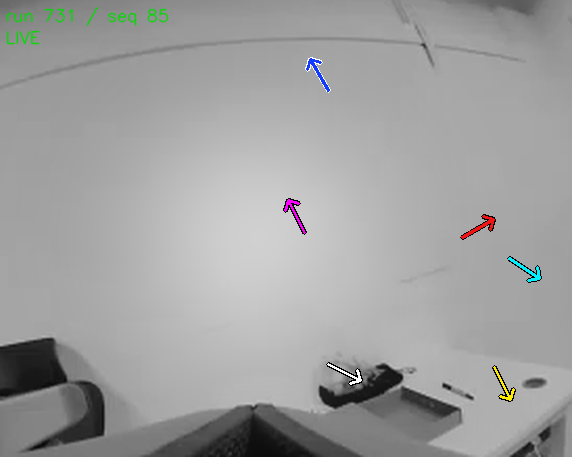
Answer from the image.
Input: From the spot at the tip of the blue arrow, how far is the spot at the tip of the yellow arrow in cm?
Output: 140.8 cm
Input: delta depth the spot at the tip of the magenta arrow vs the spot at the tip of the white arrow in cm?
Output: 19.8 cm
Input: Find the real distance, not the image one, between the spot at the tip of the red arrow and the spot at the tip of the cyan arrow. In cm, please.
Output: 43.0 cm
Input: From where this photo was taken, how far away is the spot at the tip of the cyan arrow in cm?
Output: 138.7 cm
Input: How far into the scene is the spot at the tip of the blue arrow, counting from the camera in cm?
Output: 129.9 cm
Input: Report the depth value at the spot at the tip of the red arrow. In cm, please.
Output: 136.6 cm
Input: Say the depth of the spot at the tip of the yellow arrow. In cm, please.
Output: 66.0 cm
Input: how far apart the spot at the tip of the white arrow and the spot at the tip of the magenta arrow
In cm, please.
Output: 66.2 cm
